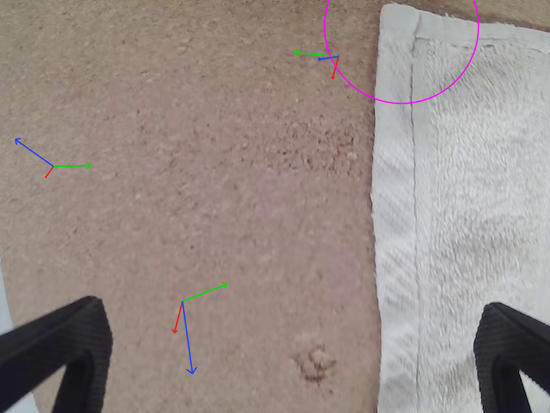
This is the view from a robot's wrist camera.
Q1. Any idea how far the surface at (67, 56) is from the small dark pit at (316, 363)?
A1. Around 14.1 cm, point to point.

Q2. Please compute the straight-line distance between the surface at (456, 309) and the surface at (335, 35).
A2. Looks like 10.1 cm.

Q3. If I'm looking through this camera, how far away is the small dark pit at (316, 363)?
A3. The camera is 15.7 cm from the small dark pit at (316, 363).

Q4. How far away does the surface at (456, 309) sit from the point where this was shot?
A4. Roughly 15.5 cm from the viewpoint.

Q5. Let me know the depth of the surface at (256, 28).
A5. Somewhere near 14.4 cm.

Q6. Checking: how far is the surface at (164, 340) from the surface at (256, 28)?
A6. I'd say 10.9 cm.

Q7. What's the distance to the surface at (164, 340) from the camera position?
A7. 15.3 cm or so.

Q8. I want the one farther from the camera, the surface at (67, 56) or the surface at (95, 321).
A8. The surface at (67, 56), by depth.

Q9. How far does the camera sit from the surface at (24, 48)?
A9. Somewhere near 14.1 cm.

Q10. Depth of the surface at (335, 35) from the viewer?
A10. 14.5 cm.

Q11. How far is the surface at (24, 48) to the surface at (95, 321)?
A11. Just about 11.7 cm.

